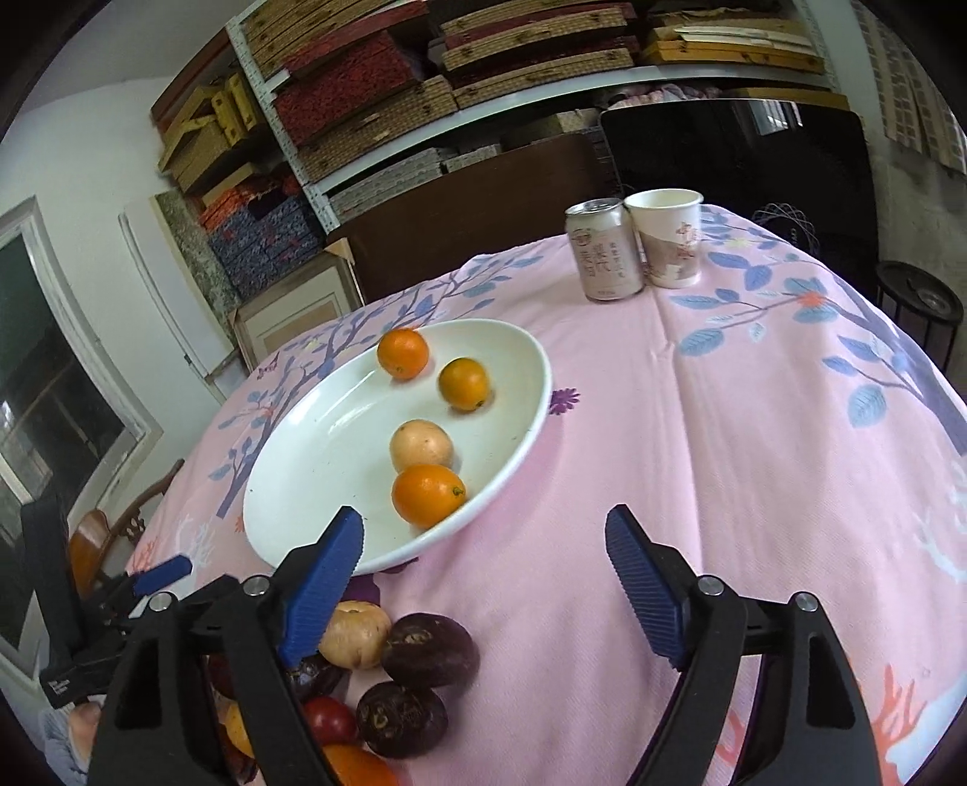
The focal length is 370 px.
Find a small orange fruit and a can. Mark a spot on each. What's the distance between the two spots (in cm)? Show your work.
Small orange fruit: at (465, 386), depth ≈ 26.1 cm
Can: at (599, 227), depth ≈ 28.4 cm
Difference in the image plane ≈ 18.1 cm
Depth difference = 28.4 - 26.1 = 2.3 cm
Distance = √(difference in the image plane² + depth difference²) = √(18.1² + 2.3²) = 18.2 cm
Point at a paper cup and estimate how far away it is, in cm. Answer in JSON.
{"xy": [666, 216], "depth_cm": 25.3}
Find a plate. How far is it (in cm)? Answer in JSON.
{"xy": [324, 459], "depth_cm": 29.7}
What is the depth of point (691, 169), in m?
0.722
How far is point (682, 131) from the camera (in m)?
0.662
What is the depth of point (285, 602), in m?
0.067
